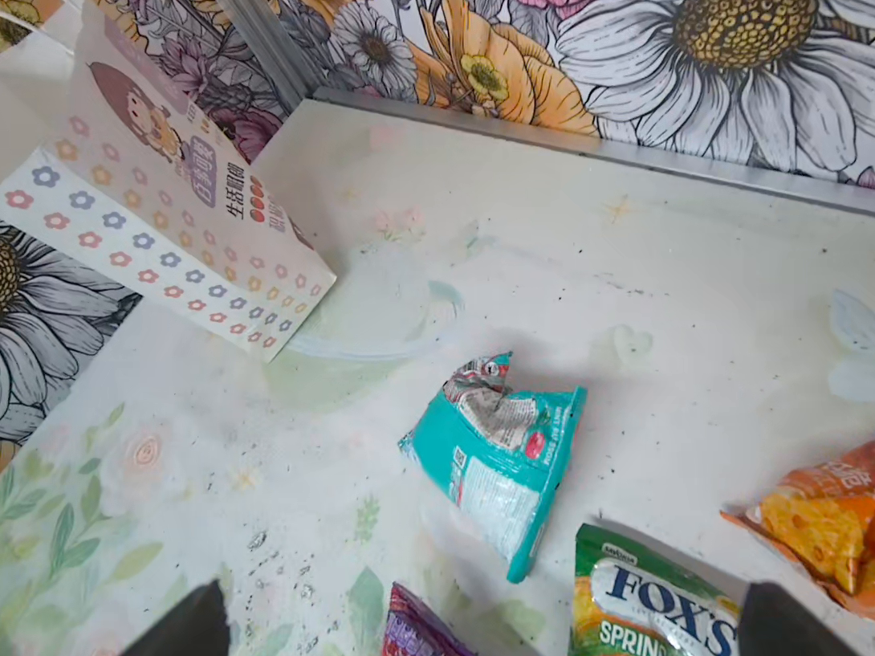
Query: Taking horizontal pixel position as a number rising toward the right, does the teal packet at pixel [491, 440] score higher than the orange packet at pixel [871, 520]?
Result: no
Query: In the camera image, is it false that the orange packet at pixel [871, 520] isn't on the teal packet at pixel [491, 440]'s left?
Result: no
